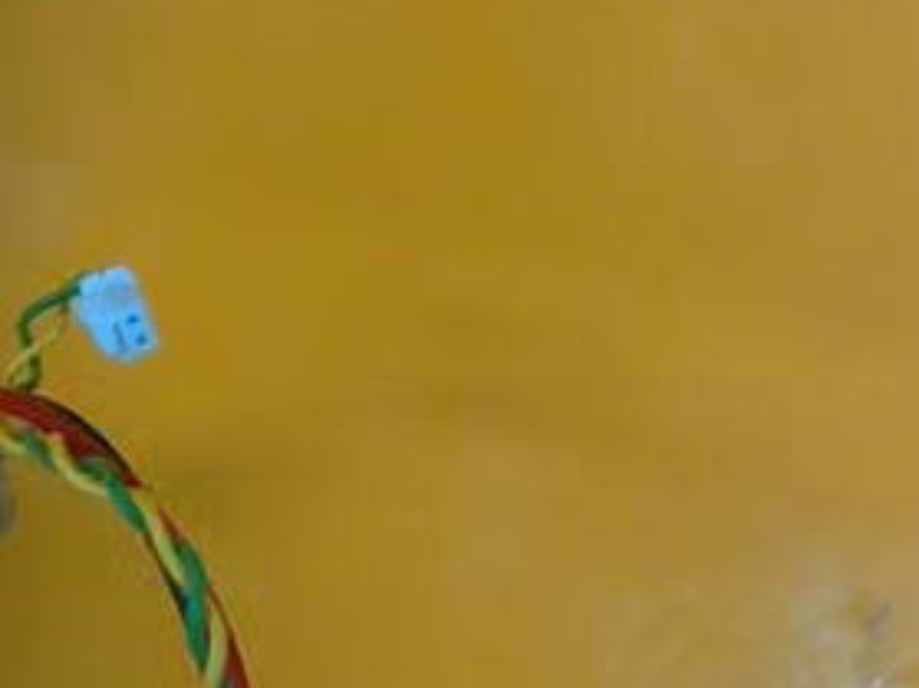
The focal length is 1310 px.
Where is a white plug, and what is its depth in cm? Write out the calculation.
Position in the image: (116, 314)
Endpoints: (95, 271), (131, 360)
Apparent span = √((131 − 95)² + (360 − 271)²) = 96 px
Real span ≈ 1.3 cm
Depth = focal length × real span / apparent span = 1310 × 1.3 / 96 = 17.7 cm
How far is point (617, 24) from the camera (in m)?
0.15
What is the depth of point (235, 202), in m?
0.16
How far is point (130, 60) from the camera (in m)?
0.16
